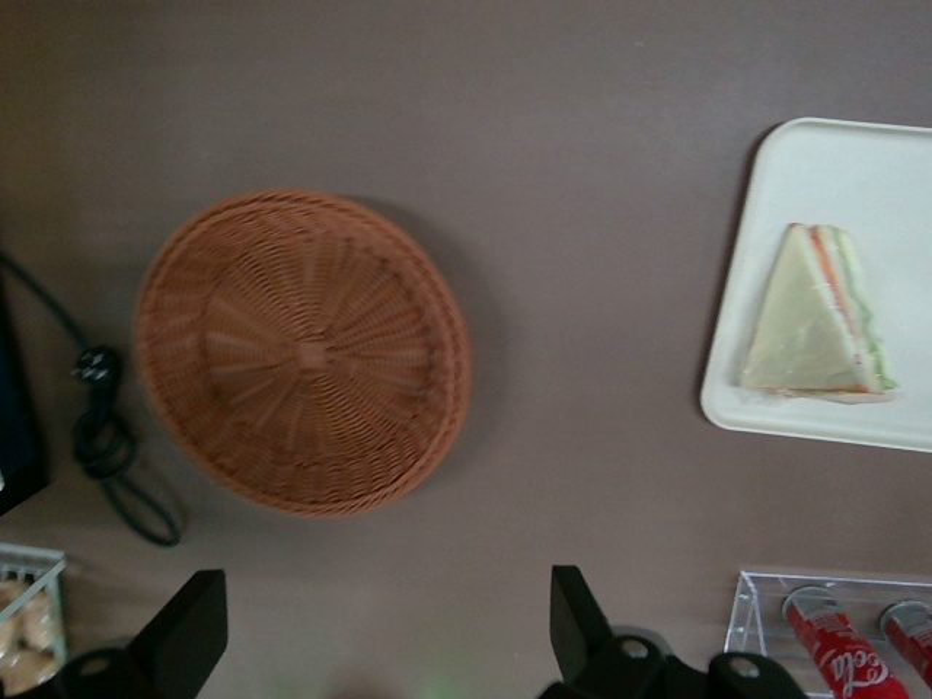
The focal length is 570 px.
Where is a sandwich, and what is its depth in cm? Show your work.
Position in the image: (816, 319)
Opposite edges: (816, 394), (827, 226)
Span in pixels = sqrt((827 - 816)**2 + (394 - 226)**2) = 168 px
Actual span ~ 14.5 cm
Distance from the camera = focal length * actual span / span in pixels = 570 * 14.5 / 168 = 49.2 cm
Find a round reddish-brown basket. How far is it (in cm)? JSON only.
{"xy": [303, 351], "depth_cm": 52.0}
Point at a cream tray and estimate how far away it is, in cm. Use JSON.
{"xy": [875, 175], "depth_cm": 44.9}
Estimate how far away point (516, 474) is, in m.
0.556
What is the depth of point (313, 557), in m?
0.606
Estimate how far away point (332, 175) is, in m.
0.484
